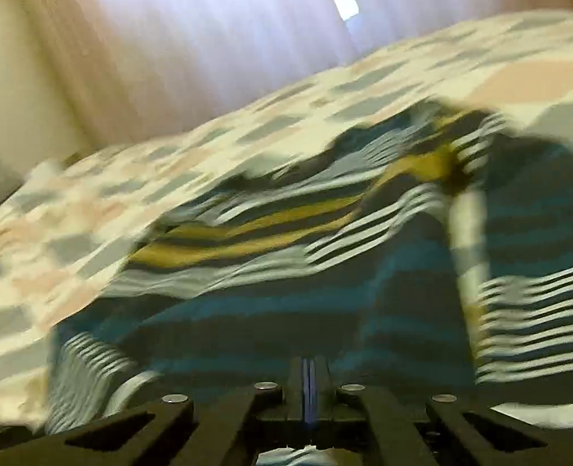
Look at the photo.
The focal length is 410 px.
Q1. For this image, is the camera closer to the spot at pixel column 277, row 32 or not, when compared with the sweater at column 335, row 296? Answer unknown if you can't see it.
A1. No

